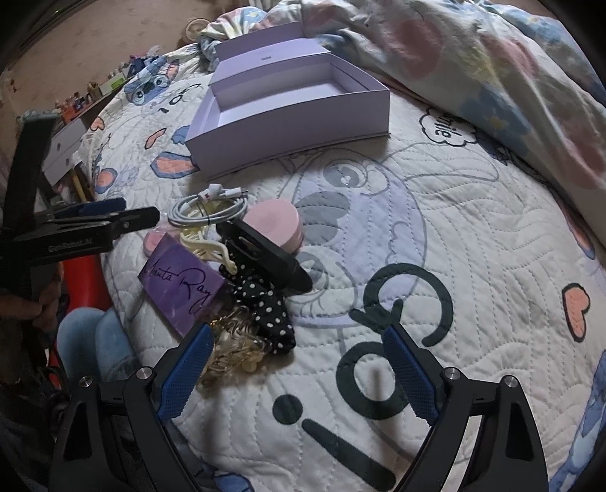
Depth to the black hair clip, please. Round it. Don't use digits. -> fifteen centimetres
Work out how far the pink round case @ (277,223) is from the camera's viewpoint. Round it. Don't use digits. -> eighteen centimetres
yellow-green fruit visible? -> no
